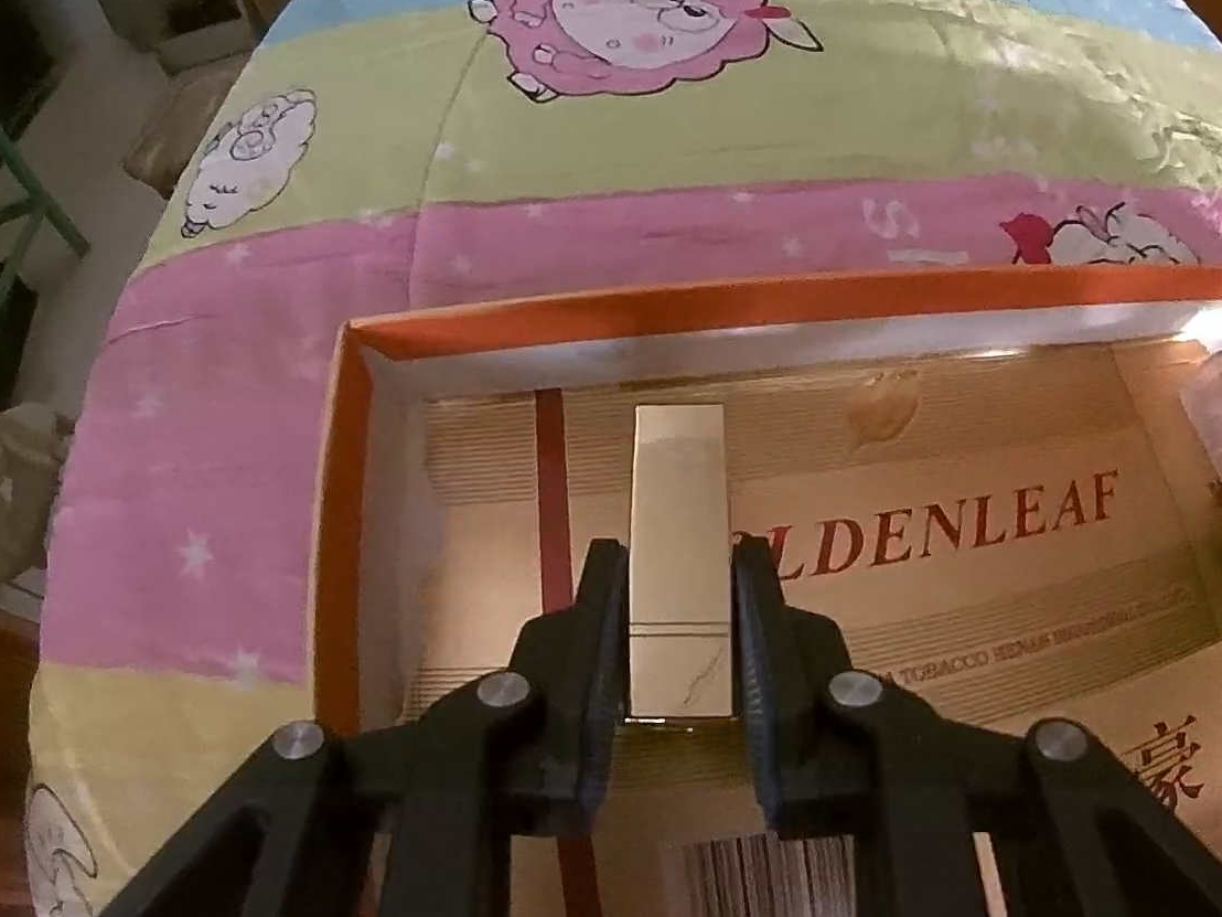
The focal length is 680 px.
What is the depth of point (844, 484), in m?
0.139
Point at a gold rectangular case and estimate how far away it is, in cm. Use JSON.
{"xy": [679, 498], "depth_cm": 11.9}
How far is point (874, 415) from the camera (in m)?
0.148
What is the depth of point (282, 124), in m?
0.204
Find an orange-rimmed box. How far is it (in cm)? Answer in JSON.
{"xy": [804, 290], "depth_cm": 13.0}
